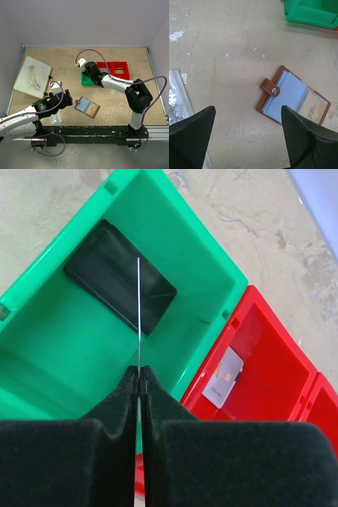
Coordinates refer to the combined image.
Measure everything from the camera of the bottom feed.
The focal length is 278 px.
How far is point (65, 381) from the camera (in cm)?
22.2
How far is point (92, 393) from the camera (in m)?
0.233
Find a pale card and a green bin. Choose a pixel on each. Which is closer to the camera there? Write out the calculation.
Pale card: at (222, 377), depth ≈ 29.1 cm
Green bin: at (45, 352), depth ≈ 21.4 cm
Comparison: 21.4 < 29.1
Answer: green bin
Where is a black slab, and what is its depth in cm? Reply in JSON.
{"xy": [119, 274], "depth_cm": 23.4}
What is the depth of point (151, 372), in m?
0.131
